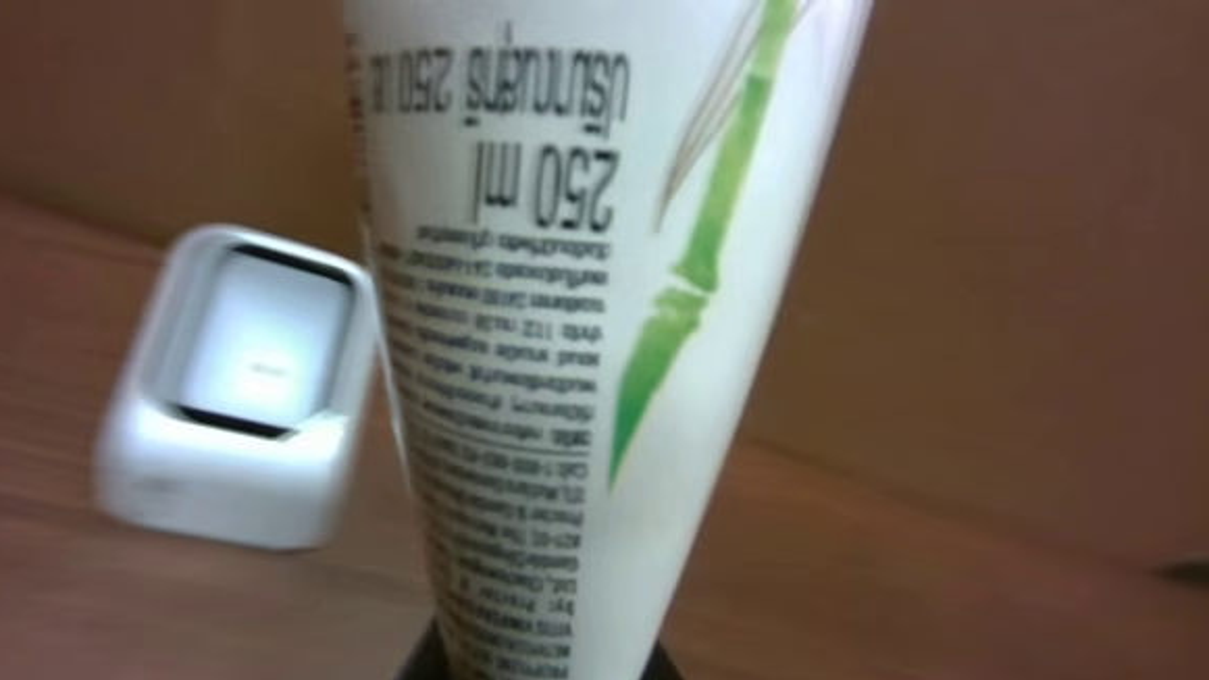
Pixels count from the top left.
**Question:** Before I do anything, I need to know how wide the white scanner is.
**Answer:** 96 mm.

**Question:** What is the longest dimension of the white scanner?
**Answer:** 140 mm.

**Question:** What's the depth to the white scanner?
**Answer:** 279 mm.

